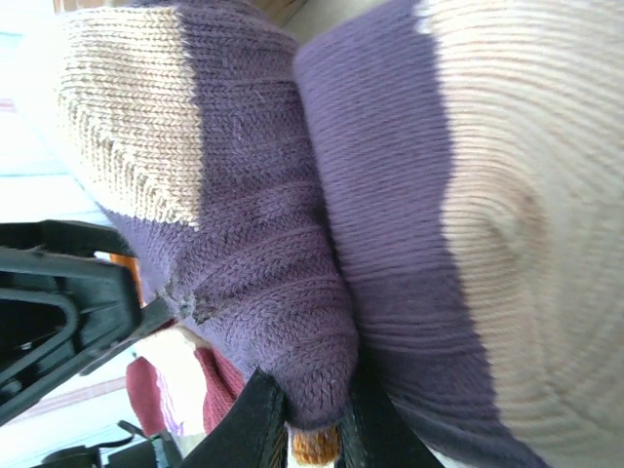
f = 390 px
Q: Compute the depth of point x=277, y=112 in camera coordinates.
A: 0.085m from the camera.
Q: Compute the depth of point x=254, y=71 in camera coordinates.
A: I'd estimate 0.083m.
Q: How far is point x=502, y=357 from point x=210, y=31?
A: Best guess: 0.085m.
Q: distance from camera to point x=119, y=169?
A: It's 0.076m away.
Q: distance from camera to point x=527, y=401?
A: About 0.069m from the camera.
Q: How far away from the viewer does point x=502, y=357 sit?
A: Maybe 0.071m.
